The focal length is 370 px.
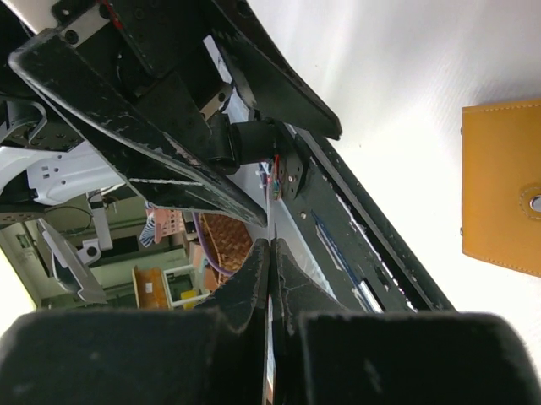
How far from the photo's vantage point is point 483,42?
0.764 feet

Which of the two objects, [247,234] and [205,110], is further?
[247,234]

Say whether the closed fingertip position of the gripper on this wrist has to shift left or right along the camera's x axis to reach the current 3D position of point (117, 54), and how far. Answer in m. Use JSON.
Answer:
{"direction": "left", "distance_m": 0.074}

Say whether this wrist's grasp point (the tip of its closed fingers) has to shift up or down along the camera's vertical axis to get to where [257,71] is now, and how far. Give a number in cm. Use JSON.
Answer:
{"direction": "up", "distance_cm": 8.7}

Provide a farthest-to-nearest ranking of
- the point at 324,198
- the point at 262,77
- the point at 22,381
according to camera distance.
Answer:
the point at 324,198 > the point at 262,77 > the point at 22,381

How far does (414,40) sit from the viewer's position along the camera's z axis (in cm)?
28.4

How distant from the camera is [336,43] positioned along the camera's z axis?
379 millimetres

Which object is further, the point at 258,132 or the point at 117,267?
the point at 117,267

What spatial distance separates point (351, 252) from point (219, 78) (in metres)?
0.264

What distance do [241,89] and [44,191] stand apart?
35.3cm

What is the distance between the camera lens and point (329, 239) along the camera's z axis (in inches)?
18.02

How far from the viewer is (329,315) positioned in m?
0.034

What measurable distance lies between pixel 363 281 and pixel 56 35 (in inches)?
14.16

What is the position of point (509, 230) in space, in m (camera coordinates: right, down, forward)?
(0.148, 0.017, 0.223)

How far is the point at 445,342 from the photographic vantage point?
0.031 meters

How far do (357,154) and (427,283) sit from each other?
14.2cm

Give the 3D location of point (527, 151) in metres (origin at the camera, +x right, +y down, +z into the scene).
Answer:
(0.145, -0.029, 0.203)

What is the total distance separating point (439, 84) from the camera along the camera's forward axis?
10.63 inches

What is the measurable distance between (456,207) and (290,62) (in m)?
0.302

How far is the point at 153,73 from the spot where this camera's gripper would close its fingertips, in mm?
108

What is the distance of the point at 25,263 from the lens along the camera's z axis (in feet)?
15.951

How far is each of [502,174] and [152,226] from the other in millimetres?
905

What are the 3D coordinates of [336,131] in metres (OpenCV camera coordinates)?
(0.034, -0.037, 0.188)

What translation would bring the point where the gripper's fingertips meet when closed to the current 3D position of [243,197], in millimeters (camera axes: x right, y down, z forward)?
(-12, -19, 17)

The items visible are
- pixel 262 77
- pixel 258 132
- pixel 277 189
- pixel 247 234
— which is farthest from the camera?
pixel 247 234

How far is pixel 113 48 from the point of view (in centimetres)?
17.6

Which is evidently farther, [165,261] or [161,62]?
[165,261]
